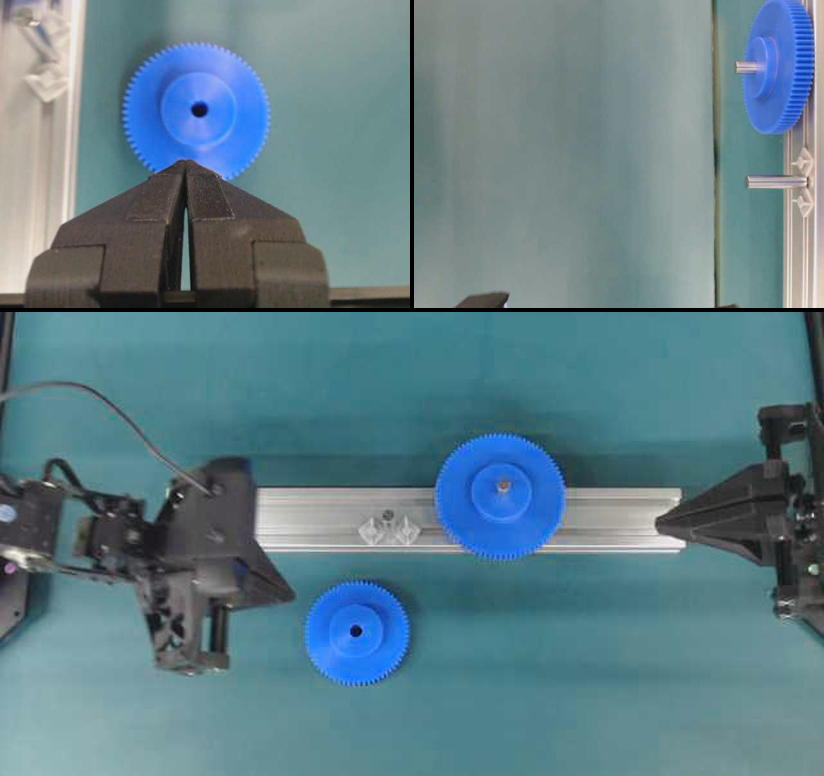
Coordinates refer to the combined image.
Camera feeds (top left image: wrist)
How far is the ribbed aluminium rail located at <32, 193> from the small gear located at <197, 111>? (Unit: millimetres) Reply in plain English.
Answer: The vector from the ribbed aluminium rail located at <32, 193> to the small gear located at <197, 111> has a length of 122 mm.
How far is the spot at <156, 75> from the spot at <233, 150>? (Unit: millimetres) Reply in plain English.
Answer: The vector from the spot at <156, 75> to the spot at <233, 150> has a length of 77 mm.
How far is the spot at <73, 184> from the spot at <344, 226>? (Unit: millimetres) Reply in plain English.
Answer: The vector from the spot at <73, 184> to the spot at <344, 226> has a length of 198 mm.
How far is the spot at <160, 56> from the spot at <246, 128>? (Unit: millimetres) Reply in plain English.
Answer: The vector from the spot at <160, 56> to the spot at <246, 128> has a length of 81 mm.
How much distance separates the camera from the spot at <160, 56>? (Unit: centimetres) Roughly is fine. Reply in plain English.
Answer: The spot at <160, 56> is at a depth of 29 cm.
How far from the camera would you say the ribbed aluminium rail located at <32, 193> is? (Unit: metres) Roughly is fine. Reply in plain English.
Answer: The z-distance from the camera to the ribbed aluminium rail located at <32, 193> is 0.26 m.
